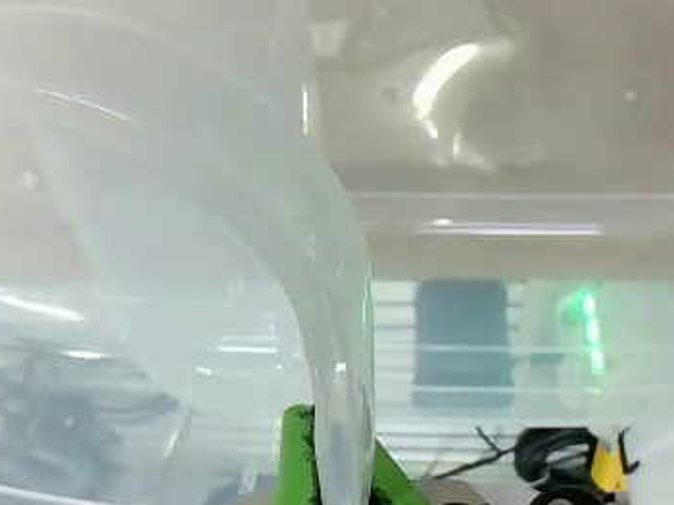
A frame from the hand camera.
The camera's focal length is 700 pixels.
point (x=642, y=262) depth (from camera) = 352 mm
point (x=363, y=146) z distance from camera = 320 mm
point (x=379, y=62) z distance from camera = 290 mm
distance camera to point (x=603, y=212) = 332 mm
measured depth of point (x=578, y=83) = 286 mm
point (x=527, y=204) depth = 335 mm
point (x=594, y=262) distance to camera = 355 mm
